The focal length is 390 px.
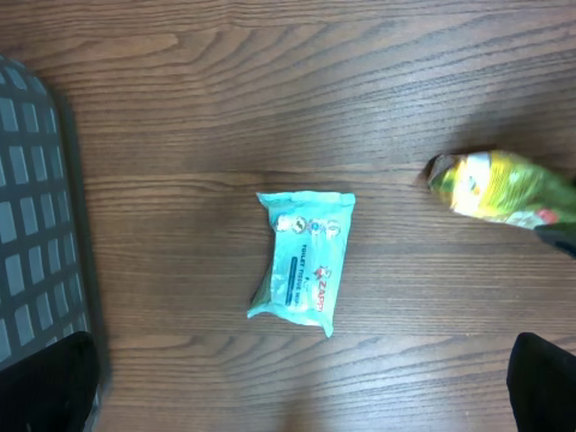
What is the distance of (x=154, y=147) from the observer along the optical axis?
36.5cm

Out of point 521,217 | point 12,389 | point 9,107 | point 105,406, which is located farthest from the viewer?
point 105,406

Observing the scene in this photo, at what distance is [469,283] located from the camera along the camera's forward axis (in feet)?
1.16

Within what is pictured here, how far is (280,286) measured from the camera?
340 mm

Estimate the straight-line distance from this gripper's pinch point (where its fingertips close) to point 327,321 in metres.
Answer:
0.27

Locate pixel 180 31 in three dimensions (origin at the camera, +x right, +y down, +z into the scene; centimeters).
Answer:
(-9.4, -16.2, 34.4)

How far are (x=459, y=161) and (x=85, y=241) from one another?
1.139ft

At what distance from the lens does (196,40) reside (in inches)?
13.55

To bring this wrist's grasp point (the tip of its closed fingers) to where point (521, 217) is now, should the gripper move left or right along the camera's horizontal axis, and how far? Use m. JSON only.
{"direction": "right", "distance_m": 0.177}

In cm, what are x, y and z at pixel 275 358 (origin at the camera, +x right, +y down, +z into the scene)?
(-1.2, 14.2, 38.9)

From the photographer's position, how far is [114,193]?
0.38 meters

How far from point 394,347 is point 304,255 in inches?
5.28

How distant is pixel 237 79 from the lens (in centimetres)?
34.6

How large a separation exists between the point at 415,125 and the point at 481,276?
15.1cm

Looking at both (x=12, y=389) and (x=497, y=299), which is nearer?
(x=12, y=389)

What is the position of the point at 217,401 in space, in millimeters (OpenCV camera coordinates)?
(-73, 193, 405)

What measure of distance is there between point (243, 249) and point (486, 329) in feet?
0.79

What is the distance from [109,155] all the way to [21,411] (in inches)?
13.36

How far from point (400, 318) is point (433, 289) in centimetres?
4.2

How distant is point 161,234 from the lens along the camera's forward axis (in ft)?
1.25

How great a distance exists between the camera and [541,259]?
343 millimetres

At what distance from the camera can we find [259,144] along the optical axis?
35.4 cm

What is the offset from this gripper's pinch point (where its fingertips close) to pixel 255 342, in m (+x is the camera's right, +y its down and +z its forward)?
(-0.034, 0.092, 0.294)

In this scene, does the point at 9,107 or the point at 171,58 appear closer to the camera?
the point at 9,107

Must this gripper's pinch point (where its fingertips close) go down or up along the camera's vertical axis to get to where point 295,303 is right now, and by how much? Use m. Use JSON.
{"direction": "down", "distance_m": 0.043}

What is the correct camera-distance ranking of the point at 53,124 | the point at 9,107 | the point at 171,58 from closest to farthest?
the point at 9,107 < the point at 53,124 < the point at 171,58

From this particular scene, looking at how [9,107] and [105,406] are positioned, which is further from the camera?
[105,406]
